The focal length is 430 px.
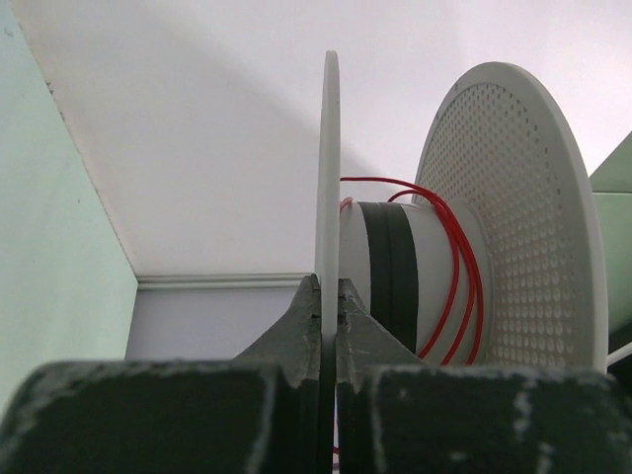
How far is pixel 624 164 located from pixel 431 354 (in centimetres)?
110.7

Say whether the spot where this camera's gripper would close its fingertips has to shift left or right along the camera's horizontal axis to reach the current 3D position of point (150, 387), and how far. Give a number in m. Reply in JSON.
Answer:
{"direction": "left", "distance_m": 0.019}

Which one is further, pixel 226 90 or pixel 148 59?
pixel 226 90

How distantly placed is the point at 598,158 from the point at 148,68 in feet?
2.587

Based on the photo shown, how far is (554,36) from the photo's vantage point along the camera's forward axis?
0.570 m

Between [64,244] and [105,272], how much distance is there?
0.557 ft

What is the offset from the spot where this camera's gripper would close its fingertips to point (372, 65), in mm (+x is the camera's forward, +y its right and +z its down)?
(449, 76, -262)

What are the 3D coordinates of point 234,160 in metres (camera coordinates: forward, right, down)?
(0.729, -0.137, -0.130)

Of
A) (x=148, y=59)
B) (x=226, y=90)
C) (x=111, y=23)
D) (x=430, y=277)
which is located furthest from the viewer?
(x=226, y=90)

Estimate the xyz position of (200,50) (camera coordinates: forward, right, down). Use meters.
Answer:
(0.568, -0.152, -0.247)

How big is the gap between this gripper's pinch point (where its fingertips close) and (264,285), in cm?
90.2

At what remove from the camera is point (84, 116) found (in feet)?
2.086

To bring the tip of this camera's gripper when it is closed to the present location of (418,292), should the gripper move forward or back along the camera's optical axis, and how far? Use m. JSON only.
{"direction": "forward", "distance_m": 0.035}

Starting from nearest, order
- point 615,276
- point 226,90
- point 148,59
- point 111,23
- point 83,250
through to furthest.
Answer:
1. point 111,23
2. point 148,59
3. point 226,90
4. point 83,250
5. point 615,276

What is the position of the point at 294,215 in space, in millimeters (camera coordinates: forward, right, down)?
(858, -41, -42)

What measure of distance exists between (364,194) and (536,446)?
79.5cm

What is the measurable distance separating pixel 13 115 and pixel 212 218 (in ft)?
1.310

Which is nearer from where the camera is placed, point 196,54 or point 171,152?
point 196,54

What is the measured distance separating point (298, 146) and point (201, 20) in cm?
24.3

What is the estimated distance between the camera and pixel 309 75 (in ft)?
1.994

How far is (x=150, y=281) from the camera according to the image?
39.43 inches

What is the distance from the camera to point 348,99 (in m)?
0.642

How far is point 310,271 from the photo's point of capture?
103.7 centimetres

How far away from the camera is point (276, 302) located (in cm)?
102.6

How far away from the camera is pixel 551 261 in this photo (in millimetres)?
143

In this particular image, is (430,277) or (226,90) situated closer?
(430,277)

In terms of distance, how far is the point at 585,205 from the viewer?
0.127m
